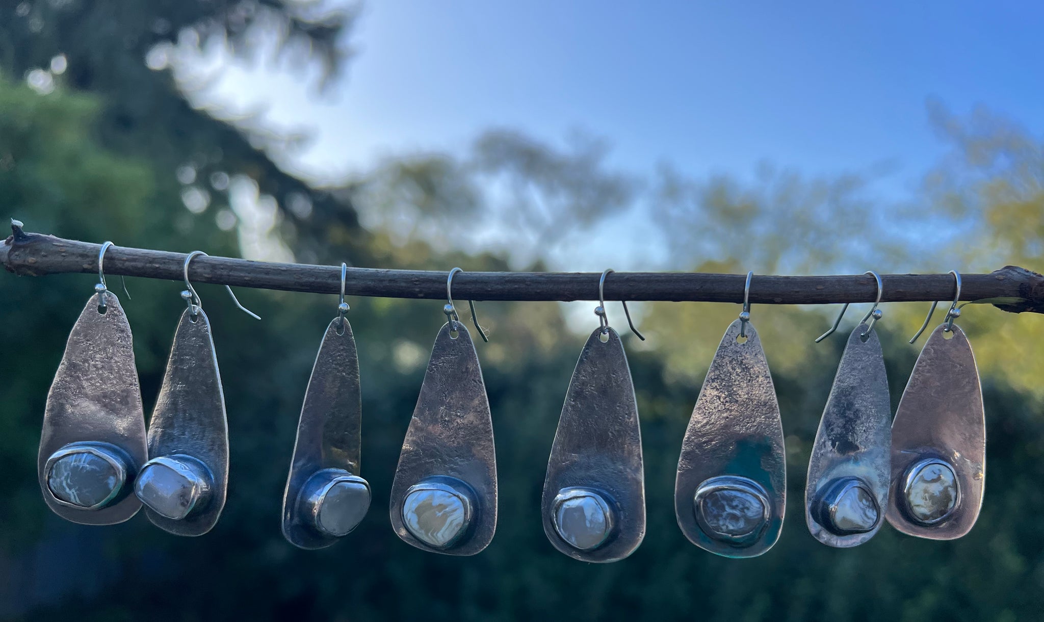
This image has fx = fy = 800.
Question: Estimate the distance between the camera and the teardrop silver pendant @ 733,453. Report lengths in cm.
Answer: 14.9 cm.

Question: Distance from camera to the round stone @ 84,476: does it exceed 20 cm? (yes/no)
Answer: No.

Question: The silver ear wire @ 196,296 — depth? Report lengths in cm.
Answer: 15.6 cm.

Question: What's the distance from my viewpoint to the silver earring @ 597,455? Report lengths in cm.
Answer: 15.2 cm.

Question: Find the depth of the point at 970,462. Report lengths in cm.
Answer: 15.3 cm.

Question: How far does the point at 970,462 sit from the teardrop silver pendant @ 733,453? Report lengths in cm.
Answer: 4.7 cm.

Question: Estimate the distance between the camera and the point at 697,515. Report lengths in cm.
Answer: 14.4 cm.

